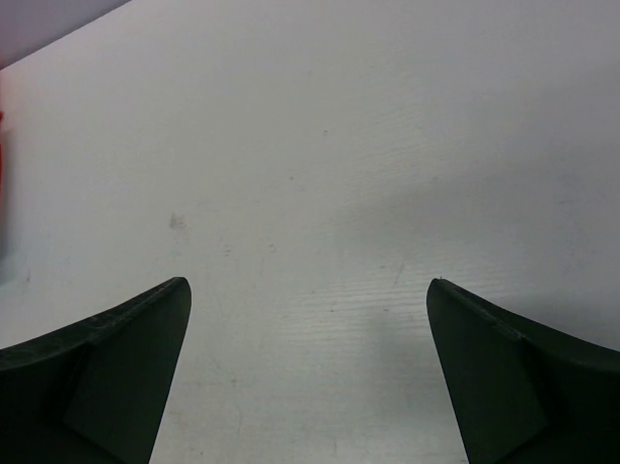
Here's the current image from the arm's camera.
distance to pixel (x=299, y=29) minus distance to pixel (x=422, y=196)	6.7 centimeters
distance camera to pixel (x=364, y=158)	26.1 centimeters
depth of pixel (x=251, y=368)	26.6 centimeters
point-to-point distance pixel (x=299, y=29)–pixel (x=251, y=368)	25.5 centimeters
depth reading for pixel (x=198, y=264)	30.2 centimeters
farther from lens, pixel (x=172, y=345) or pixel (x=493, y=265)	pixel (x=493, y=265)
d(pixel (x=364, y=158), pixel (x=198, y=264))	14.7 centimeters
pixel (x=422, y=196) distance from pixel (x=493, y=265)	5.6 centimeters
